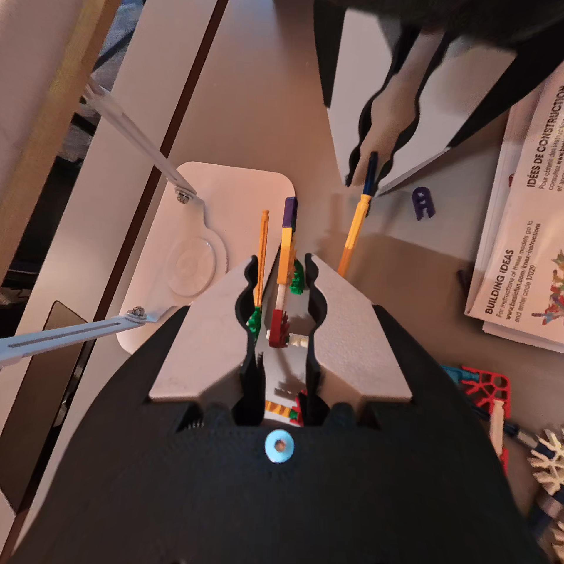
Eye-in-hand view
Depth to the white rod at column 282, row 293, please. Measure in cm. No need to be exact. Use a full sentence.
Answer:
The camera sees the white rod at column 282, row 293 at a depth of 15 centimetres.
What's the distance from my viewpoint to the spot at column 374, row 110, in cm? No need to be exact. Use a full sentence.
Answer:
From the lens, the spot at column 374, row 110 is about 20 centimetres away.
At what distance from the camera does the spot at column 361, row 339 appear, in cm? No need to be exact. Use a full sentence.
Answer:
From the look of it, the spot at column 361, row 339 is 8 centimetres from the camera.
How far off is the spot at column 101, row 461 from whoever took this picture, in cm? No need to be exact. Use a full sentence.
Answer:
Looking through the camera, the spot at column 101, row 461 is about 5 centimetres away.
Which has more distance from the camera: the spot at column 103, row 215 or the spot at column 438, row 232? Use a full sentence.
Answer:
Seen from the camera, of the spot at column 438, row 232 and the spot at column 103, row 215 the further one is the spot at column 103, row 215.
